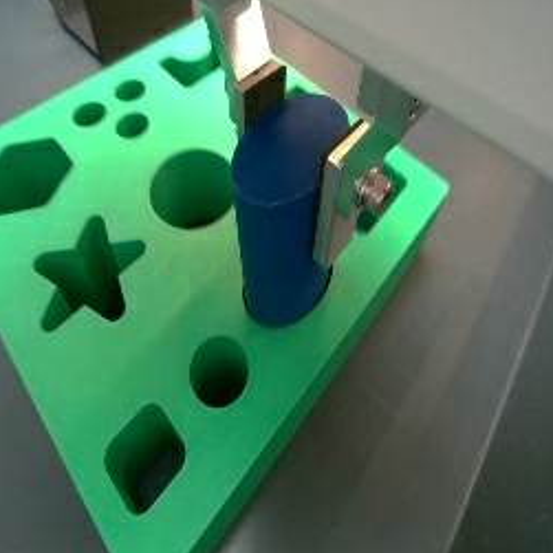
Now determine: pixel column 300, row 446 or pixel column 42, row 148, which is farther from the camera?
=> Pixel column 42, row 148.
Now determine: pixel column 324, row 239 or pixel column 305, row 283, which is farther from the camera?
=> Pixel column 305, row 283.
Now determine: pixel column 60, row 404 or pixel column 485, row 388, which is farther from the camera?
=> Pixel column 485, row 388.
How far back from the lens is pixel column 225, row 351?
=> ~17.1 cm.
How far apart, point to point, are pixel column 60, row 404 and pixel column 324, row 239?
=> ~12.2 cm.
dist pixel column 42, row 148 to pixel column 225, row 351?
=> ~16.4 cm.
